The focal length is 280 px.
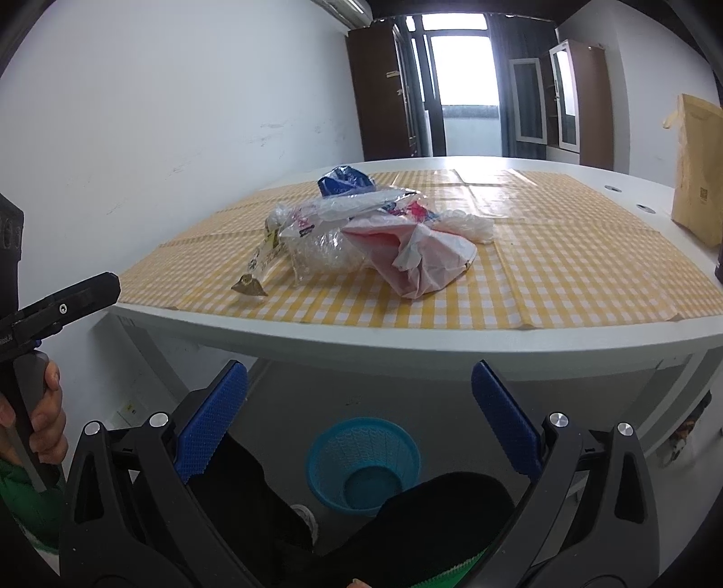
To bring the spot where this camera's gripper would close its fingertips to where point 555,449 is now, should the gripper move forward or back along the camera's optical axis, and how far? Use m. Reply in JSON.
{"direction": "back", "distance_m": 0.077}

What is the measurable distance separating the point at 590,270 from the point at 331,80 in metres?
2.155

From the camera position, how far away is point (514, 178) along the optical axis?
0.654 metres

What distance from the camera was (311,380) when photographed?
1093 mm

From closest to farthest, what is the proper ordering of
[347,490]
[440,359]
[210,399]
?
[210,399] < [440,359] < [347,490]

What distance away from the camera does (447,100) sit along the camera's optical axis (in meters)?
2.856

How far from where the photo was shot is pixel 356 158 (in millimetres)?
2234

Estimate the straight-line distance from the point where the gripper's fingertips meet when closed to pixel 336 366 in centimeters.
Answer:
11.3

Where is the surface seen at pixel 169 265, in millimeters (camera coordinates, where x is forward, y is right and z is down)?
(464, -381, -44)

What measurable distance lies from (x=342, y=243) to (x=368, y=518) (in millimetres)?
762

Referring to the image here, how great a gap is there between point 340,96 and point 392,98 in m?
0.500

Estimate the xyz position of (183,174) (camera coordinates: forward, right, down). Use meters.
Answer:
(0.725, -0.575, -0.371)

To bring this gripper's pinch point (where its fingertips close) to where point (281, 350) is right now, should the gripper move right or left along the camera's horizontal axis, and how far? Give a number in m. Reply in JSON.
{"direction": "left", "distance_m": 0.073}

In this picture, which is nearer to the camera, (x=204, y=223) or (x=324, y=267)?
(x=324, y=267)

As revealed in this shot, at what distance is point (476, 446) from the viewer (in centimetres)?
72.3

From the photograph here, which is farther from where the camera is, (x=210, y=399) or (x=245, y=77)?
(x=245, y=77)

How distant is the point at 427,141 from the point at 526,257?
333.1 cm

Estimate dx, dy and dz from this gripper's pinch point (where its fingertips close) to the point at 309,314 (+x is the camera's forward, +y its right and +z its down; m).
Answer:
(0.129, -0.048, -0.012)

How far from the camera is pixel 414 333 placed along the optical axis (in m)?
0.215

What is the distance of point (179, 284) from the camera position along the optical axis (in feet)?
1.217

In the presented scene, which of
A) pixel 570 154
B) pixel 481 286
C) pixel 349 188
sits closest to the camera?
pixel 481 286

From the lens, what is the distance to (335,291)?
28.5 cm

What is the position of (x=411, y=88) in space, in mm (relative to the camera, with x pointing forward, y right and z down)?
(2370, 558, -2117)

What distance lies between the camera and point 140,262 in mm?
544

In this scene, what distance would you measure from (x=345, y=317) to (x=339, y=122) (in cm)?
207.4

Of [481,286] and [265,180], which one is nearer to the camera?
[481,286]

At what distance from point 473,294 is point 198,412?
0.236 m
